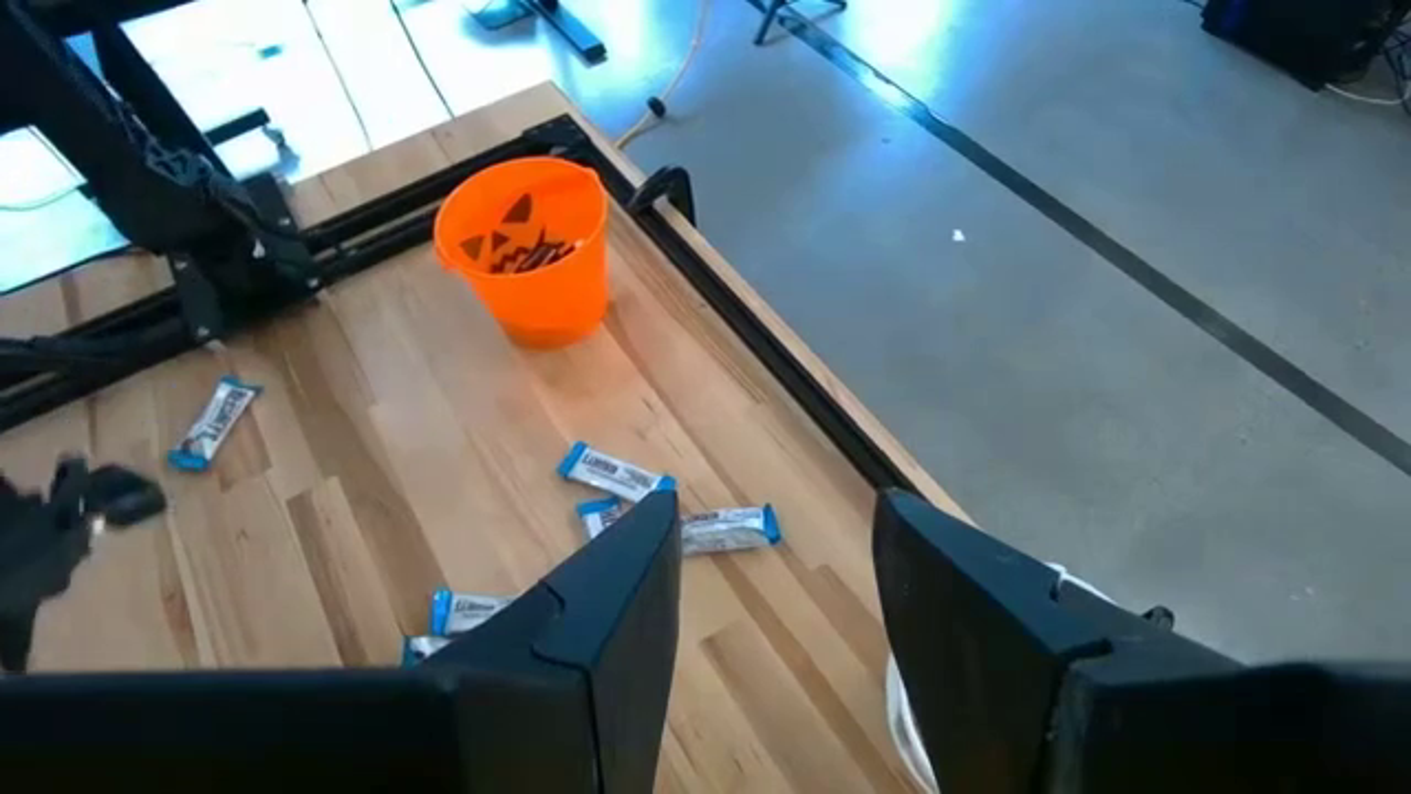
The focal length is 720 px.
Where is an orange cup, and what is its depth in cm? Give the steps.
Position in the image: (521, 212)
Opposite edges: (520, 159), (520, 342)
Size in pixels = 342 - 159 = 183 px
Physical size ≈ 16.8 cm
Depth = focal length × physical size / size in pixels = 720 × 16.8 / 183 = 66.1 cm
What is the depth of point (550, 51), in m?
2.53
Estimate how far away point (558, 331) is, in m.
0.65
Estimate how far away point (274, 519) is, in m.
0.58
